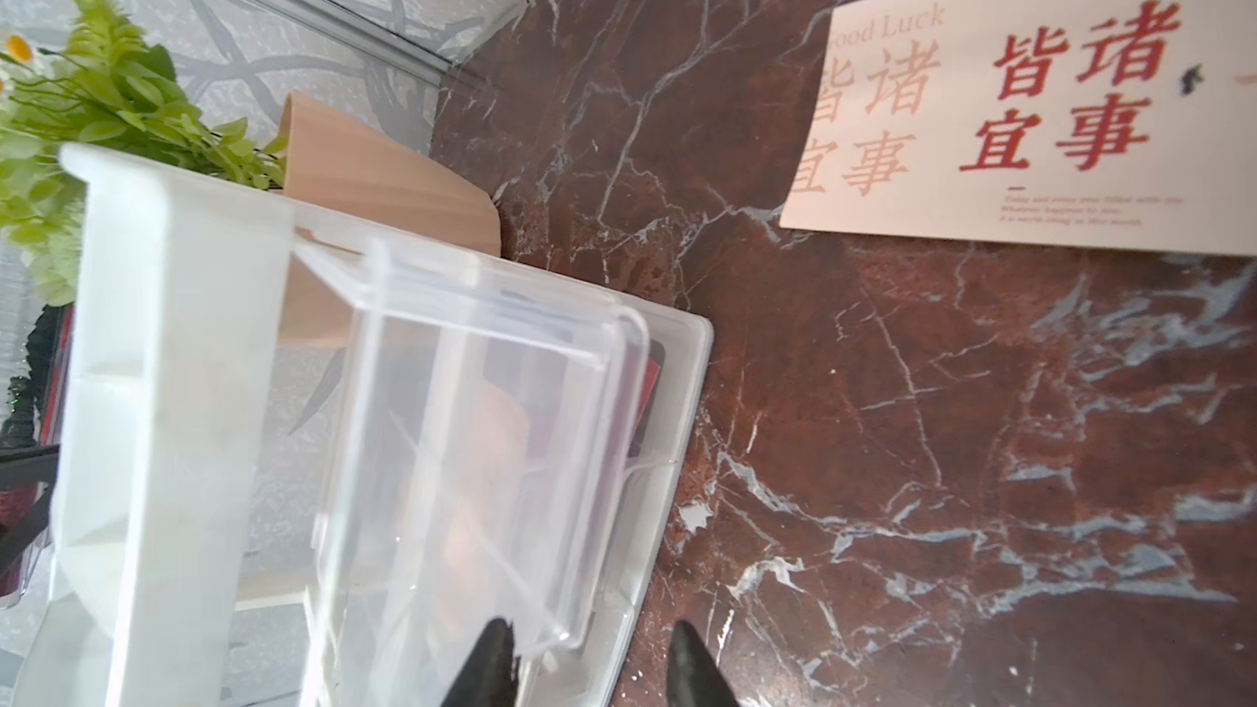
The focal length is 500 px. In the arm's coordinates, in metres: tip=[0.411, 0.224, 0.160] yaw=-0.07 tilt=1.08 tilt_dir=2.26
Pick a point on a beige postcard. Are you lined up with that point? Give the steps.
Beige postcard: at (1062, 95)
Where the gripper would land if it went straight down: (906, 565)
Error right in the picture ~ 0.067 m
Error up in the picture ~ 0.145 m
Picture right, in the arm's axes = (cos(yaw), sin(yaw)) = (cos(-0.07), sin(-0.07)) = (0.998, -0.070)
Picture up, in the arm's axes = (-sin(yaw), cos(yaw)) = (0.070, 0.998)
Move = error right * picture right + error up * picture up = 0.067 * (0.998, -0.070) + 0.145 * (0.070, 0.998) = (0.077, 0.140) m
New position = tip + move = (0.411, 0.224) + (0.077, 0.140) = (0.488, 0.364) m
Length of the move = sqrt(0.077**2 + 0.140**2) = 0.160 m
Lined up (within 0.02 m)? 0.160 >= 0.02, so no
